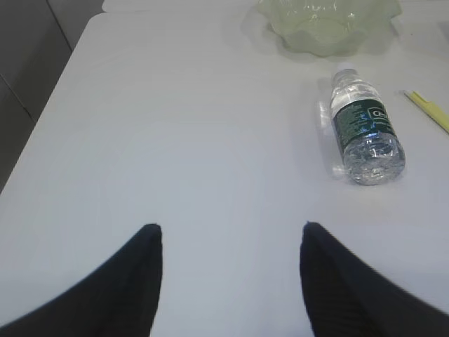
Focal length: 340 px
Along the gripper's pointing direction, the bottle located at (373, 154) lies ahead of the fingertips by 23.6 centimeters.
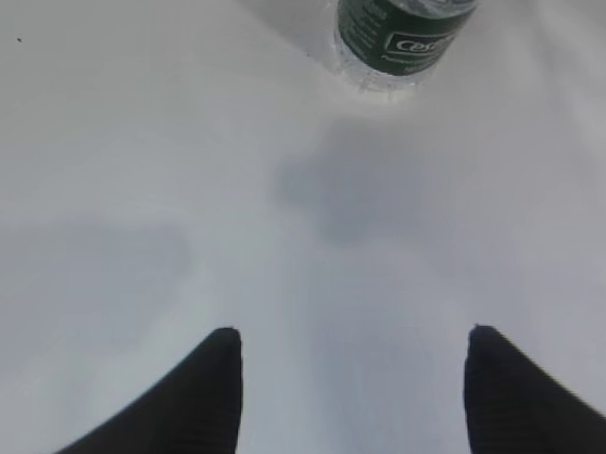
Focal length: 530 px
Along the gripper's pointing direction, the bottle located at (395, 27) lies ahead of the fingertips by 10.8 centimeters.
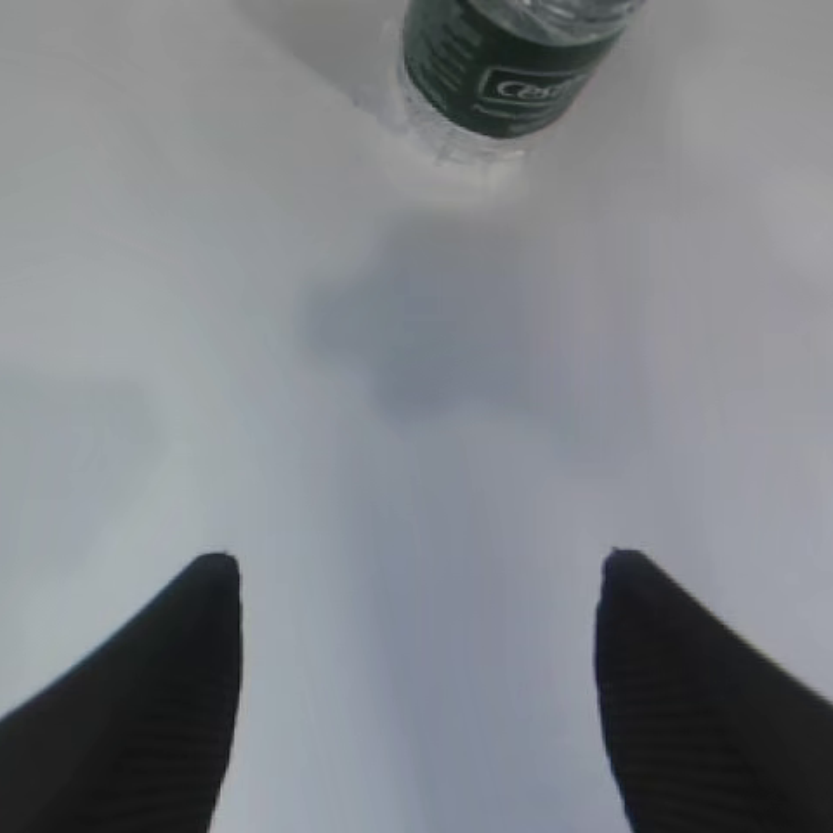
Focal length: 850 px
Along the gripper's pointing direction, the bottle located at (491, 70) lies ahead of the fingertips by 11.4 centimeters.
